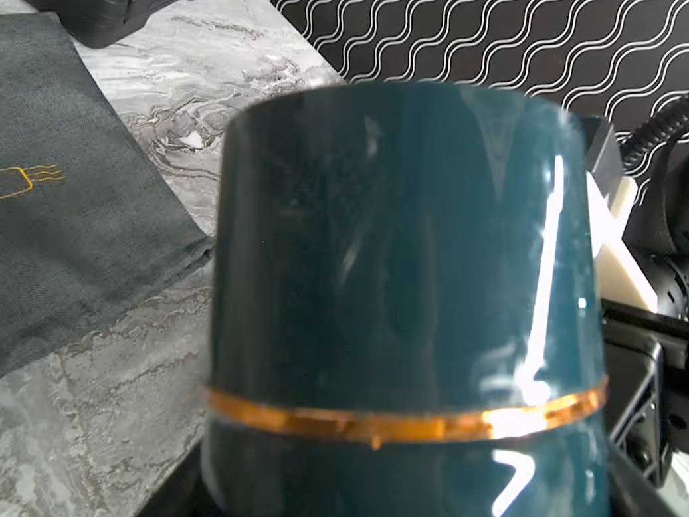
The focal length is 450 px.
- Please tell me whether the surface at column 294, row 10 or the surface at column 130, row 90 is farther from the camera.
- the surface at column 294, row 10
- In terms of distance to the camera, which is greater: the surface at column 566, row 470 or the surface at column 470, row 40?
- the surface at column 470, row 40
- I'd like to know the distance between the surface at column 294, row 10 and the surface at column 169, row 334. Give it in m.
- around 0.550 metres
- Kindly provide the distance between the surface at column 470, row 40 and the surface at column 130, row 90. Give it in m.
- around 0.434 metres
